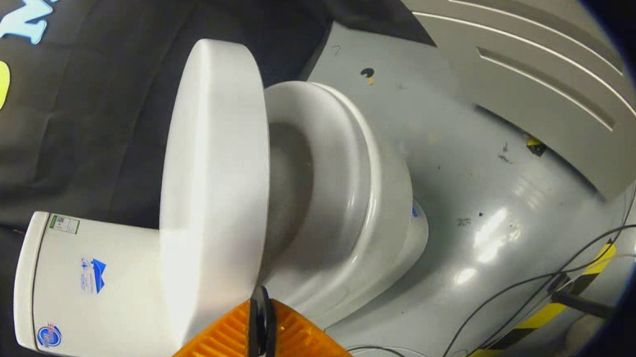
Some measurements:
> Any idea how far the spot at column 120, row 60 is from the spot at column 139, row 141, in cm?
37.4 cm
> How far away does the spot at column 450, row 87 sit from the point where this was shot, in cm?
60.6 cm
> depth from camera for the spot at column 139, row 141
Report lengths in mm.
847 mm
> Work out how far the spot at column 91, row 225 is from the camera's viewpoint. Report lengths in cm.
38.6 cm
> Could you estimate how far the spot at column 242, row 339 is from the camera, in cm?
9.0 cm
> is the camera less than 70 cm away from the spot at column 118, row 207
No
